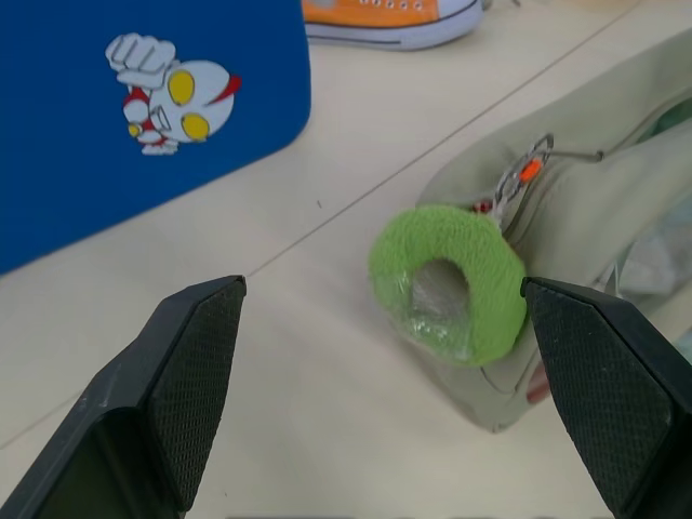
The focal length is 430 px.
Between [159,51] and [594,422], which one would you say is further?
[159,51]

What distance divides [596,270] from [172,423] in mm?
138

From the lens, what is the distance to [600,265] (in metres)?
0.143

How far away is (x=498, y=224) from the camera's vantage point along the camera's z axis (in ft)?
0.535

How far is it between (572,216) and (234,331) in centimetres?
12.3

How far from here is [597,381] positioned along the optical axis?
7.4 centimetres

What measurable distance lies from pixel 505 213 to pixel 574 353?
9.2cm

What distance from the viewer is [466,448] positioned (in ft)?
0.792

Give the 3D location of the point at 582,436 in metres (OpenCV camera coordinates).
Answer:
(0.044, 0.033, 0.079)

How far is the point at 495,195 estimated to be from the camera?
6.51 inches

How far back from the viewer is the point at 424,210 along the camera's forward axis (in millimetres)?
169

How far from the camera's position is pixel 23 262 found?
35.1cm

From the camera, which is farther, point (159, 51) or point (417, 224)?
point (159, 51)

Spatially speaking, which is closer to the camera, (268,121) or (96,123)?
(96,123)

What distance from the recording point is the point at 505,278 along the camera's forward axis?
158 mm

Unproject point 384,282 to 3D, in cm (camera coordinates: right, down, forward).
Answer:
(1.5, 0.9, 17.6)

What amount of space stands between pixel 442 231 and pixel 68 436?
13.6 cm

